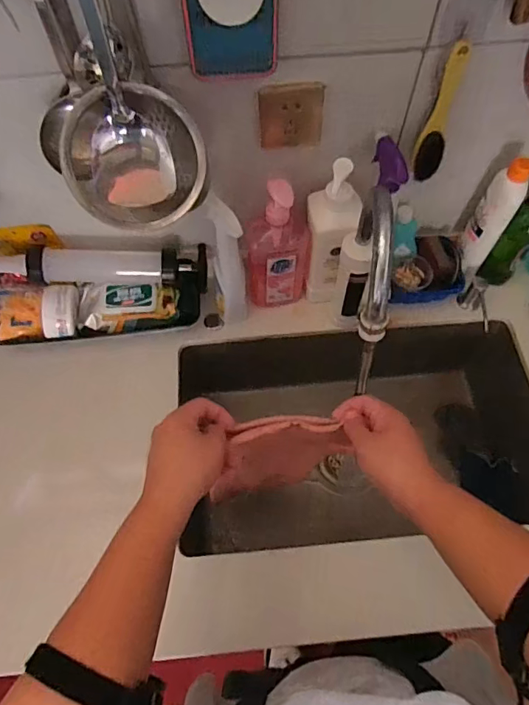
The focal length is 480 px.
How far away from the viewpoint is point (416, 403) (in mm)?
1011

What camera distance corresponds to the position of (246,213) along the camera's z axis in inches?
29.28

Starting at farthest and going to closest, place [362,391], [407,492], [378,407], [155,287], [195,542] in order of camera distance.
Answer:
[195,542]
[155,287]
[362,391]
[378,407]
[407,492]

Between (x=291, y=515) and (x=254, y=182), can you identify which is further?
(x=291, y=515)

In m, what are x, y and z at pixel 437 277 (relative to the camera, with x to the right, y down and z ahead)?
(0.306, -0.132, 0.836)

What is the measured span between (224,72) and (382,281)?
1.025 feet

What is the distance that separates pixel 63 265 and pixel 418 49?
60.7 cm

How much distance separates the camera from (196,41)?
1.678 feet

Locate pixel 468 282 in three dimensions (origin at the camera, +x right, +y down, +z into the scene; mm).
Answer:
(368, -126, 857)

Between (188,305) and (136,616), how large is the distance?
0.501 m

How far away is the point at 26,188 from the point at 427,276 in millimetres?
668

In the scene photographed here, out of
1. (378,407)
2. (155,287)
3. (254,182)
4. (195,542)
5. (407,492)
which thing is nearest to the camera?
(407,492)

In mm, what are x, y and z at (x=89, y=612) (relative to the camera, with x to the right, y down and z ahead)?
(-144, 214, 400)

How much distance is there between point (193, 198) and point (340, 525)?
2.218 ft

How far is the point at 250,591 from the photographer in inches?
36.99

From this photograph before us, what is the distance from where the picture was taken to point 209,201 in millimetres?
676

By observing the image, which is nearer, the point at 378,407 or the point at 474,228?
the point at 378,407

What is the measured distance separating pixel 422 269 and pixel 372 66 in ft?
1.193

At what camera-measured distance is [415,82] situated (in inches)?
23.77

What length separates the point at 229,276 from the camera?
2.494ft

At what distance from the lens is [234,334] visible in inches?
34.52

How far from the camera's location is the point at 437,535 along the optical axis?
1.506ft

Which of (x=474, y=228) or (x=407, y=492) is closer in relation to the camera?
(x=407, y=492)
